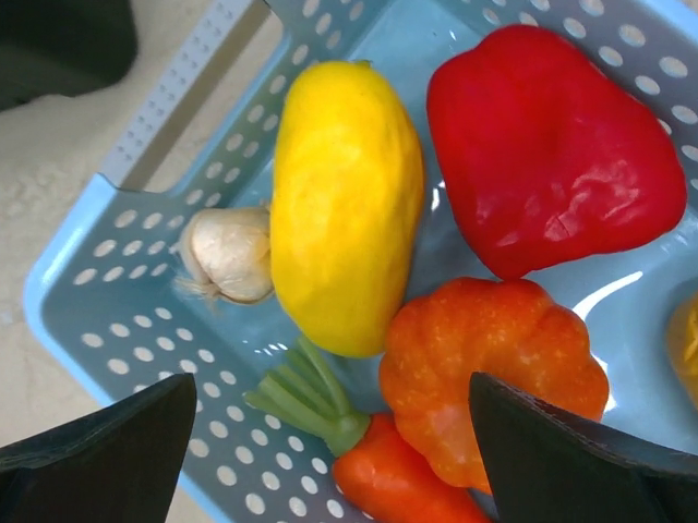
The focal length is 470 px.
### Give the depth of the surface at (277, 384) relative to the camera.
8.0 in, roughly.

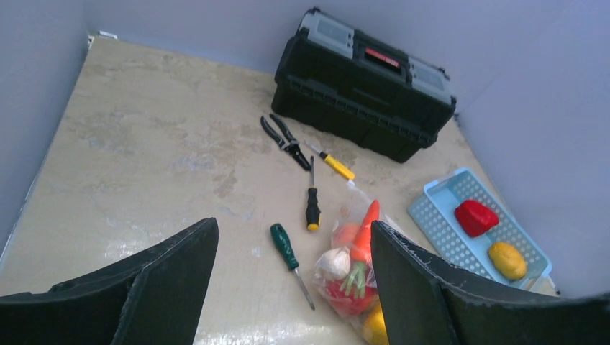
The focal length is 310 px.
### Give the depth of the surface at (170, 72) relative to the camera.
28.4 in, roughly.

